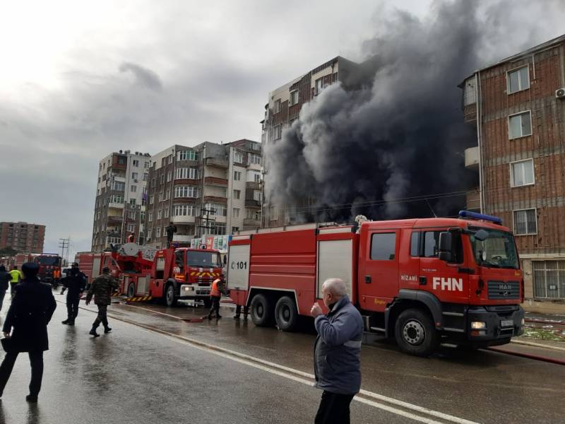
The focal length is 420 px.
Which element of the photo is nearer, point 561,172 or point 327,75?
point 561,172

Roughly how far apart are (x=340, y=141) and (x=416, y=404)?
23744 mm

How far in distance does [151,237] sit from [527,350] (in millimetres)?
52074

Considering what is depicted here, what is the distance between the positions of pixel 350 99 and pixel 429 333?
76.3 feet

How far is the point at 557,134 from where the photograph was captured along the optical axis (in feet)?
66.0

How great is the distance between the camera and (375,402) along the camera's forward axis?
15.9 feet

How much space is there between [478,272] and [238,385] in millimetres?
4556

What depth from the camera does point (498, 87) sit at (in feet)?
74.3

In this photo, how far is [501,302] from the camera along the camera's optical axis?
24.8ft

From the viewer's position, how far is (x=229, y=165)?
5341cm

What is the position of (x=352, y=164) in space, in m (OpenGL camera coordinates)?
(4.70, 3.19, -27.95)

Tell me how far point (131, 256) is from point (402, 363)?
16.4m

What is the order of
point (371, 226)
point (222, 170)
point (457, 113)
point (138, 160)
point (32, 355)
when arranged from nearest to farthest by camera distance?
point (32, 355)
point (371, 226)
point (457, 113)
point (222, 170)
point (138, 160)

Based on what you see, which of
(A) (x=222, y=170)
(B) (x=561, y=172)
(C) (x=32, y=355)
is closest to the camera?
(C) (x=32, y=355)

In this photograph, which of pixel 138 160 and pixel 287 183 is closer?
pixel 287 183

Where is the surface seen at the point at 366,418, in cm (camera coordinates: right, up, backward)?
(87, -213, -432)

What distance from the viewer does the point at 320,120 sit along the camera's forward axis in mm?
28609

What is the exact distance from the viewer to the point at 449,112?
27.4 m

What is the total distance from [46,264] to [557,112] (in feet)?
114

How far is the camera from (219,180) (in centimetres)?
5209

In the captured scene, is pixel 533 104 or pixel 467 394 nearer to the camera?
pixel 467 394

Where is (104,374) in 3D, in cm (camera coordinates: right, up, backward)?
(-252, -230, -591)

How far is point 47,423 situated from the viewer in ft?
13.3
